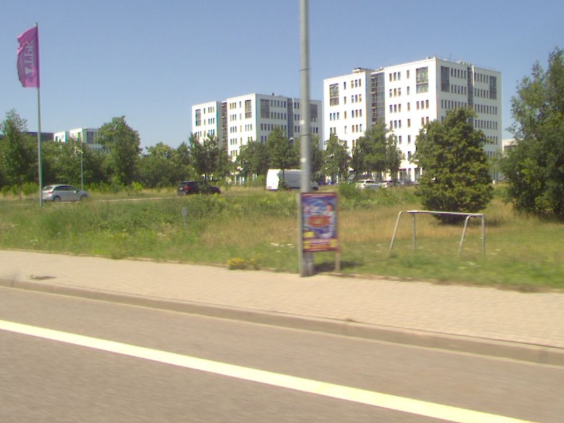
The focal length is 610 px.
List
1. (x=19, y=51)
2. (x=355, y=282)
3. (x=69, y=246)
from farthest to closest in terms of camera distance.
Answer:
(x=19, y=51) > (x=69, y=246) > (x=355, y=282)

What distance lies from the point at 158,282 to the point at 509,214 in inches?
2002

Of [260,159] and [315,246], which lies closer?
[315,246]

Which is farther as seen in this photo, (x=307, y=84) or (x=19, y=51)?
(x=19, y=51)

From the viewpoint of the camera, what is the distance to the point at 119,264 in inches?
439

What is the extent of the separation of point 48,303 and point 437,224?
3798 centimetres

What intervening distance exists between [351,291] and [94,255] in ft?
21.6

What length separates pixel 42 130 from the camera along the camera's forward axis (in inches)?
1654

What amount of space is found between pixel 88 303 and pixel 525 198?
46529 millimetres

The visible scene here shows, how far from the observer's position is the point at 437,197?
45760 millimetres

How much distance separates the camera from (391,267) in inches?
379

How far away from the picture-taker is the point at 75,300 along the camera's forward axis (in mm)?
8524

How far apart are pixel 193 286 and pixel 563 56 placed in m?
48.0

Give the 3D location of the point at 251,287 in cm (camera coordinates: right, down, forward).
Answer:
(-43, 103, 872)

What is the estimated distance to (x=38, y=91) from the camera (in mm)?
41597

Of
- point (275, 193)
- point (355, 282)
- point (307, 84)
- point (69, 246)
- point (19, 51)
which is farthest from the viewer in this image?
point (275, 193)

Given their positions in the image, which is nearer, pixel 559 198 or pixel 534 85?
pixel 559 198

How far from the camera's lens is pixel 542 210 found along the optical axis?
45.4m

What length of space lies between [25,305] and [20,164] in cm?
5267

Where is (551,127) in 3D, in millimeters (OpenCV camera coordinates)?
(20123, -5996, 44078)

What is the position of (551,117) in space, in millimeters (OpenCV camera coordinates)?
(20661, -6925, 45237)

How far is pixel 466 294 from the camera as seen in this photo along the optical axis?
7.63m

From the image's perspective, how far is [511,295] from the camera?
742 centimetres
